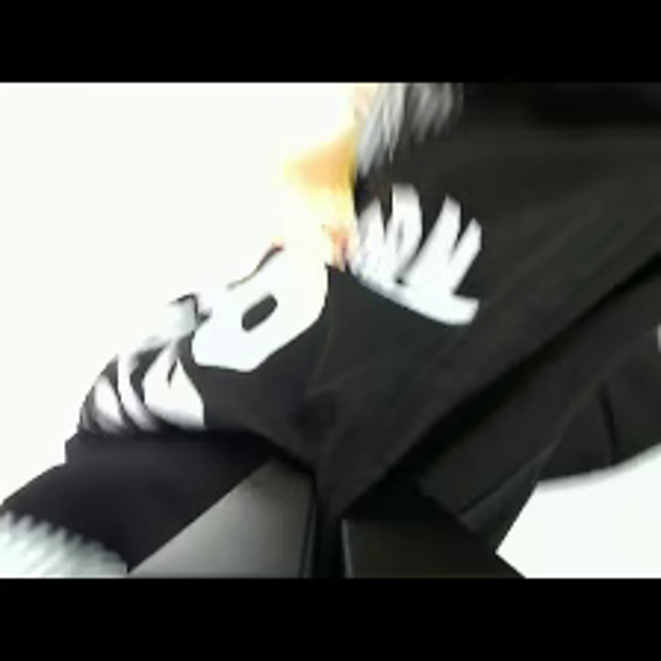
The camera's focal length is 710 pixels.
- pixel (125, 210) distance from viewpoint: 50.5 cm
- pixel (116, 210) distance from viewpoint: 50.7 cm
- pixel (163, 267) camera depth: 49.7 cm
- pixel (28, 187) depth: 50.0 cm
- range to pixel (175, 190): 50.8 cm
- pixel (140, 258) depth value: 49.9 cm
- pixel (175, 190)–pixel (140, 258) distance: 5.6 cm
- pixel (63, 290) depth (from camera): 49.1 cm
